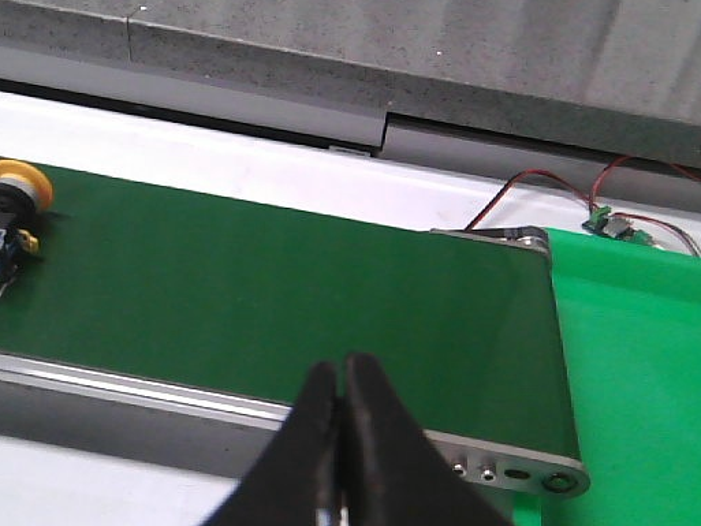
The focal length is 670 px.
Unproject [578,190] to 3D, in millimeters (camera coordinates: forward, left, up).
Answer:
(600, -202, 64)

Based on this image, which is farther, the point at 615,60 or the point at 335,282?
the point at 615,60

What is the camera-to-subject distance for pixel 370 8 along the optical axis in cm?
62.8

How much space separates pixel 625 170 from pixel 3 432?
506 millimetres

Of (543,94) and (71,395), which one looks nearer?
(71,395)

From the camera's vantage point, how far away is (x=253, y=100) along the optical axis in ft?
1.919

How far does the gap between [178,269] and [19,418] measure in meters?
0.109

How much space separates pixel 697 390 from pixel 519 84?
0.863 ft

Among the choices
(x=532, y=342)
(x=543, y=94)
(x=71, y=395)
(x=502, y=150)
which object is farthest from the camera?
(x=502, y=150)

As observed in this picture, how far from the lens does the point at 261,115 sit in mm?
595

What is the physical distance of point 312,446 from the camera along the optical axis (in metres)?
0.085

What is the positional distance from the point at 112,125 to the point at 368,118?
225 millimetres

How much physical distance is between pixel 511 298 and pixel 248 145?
298mm

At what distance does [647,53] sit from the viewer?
0.634 meters

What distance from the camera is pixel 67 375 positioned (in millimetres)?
319

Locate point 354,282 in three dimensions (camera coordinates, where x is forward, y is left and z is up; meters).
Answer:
(0.383, -0.002, -0.011)

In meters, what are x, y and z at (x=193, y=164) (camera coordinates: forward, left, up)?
(0.558, 0.132, 0.082)

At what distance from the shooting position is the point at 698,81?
598 mm

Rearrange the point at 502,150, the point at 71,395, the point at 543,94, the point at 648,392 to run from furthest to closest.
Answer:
the point at 502,150 > the point at 543,94 > the point at 648,392 > the point at 71,395

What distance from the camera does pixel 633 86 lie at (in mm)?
572

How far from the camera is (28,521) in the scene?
1.082ft

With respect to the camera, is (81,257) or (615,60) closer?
(81,257)

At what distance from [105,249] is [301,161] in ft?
0.789
